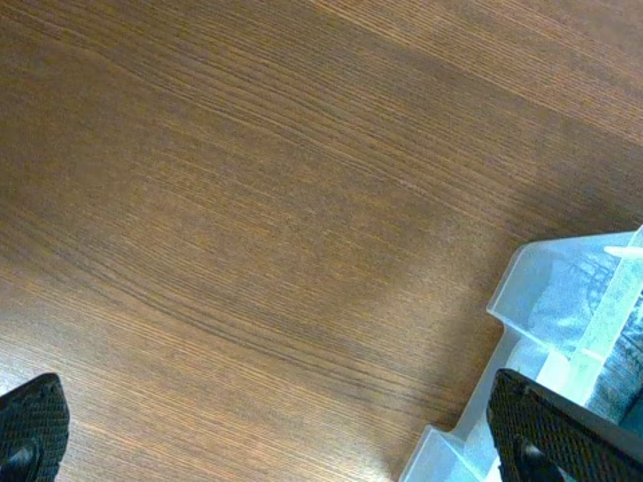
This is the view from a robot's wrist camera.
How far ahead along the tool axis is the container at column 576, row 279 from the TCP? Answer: About 17.0 centimetres
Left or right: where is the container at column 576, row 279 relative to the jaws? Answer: Right
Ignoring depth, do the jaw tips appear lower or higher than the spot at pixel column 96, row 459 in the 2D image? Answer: Higher
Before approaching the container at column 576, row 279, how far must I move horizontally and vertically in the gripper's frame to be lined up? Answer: 19.1 centimetres right / 7.2 centimetres down
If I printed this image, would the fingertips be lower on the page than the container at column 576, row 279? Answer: Yes
